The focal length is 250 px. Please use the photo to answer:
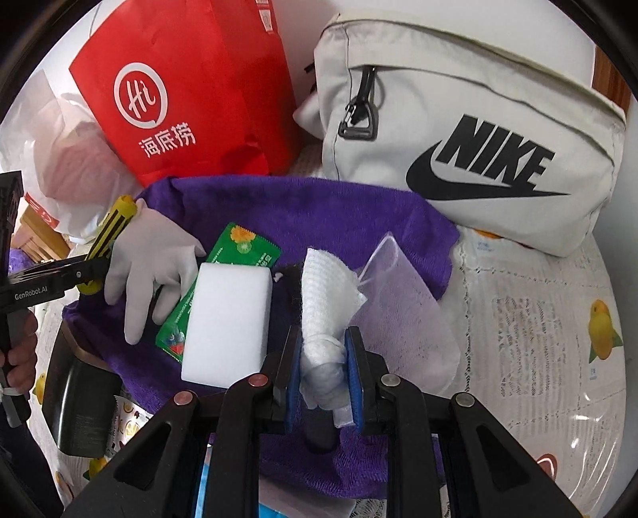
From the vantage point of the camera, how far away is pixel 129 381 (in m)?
0.124

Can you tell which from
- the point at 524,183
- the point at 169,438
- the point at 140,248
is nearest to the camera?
the point at 169,438

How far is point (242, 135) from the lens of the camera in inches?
7.47

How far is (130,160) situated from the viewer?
230mm

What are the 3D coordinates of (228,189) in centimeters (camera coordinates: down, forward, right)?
(-8.3, 22.5, -9.6)

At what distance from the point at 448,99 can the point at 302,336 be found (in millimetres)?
177

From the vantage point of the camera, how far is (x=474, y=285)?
0.545 feet

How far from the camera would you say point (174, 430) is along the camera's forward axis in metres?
0.048

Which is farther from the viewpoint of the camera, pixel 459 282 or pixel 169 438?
pixel 459 282

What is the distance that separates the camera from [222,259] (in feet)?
0.613

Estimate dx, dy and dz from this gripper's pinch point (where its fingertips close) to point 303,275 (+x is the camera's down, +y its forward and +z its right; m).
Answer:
(-0.034, 0.005, -0.012)

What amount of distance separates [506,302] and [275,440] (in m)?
0.191

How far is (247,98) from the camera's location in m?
0.165

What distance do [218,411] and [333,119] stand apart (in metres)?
0.215

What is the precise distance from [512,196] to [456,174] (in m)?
0.050

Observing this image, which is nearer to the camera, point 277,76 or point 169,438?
point 169,438

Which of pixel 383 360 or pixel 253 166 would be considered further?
pixel 253 166

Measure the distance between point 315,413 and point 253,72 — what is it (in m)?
0.270

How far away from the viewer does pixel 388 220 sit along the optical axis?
0.578 feet

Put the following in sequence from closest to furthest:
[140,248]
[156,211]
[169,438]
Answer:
[169,438]
[140,248]
[156,211]

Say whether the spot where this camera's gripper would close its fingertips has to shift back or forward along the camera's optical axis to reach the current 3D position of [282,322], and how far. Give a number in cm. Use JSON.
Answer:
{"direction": "forward", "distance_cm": 4.0}

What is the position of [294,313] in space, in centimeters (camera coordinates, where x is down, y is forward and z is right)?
(3.0, 17.0, -2.0)

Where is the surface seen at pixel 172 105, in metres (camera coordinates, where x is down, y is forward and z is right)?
(-0.156, 0.158, -0.142)

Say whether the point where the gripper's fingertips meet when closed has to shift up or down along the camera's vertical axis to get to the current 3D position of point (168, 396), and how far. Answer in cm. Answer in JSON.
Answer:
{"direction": "down", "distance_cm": 4.7}

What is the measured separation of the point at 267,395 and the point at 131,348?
0.177 m

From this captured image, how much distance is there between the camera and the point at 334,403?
9.9 centimetres

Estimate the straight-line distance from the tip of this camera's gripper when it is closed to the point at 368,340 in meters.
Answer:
0.027
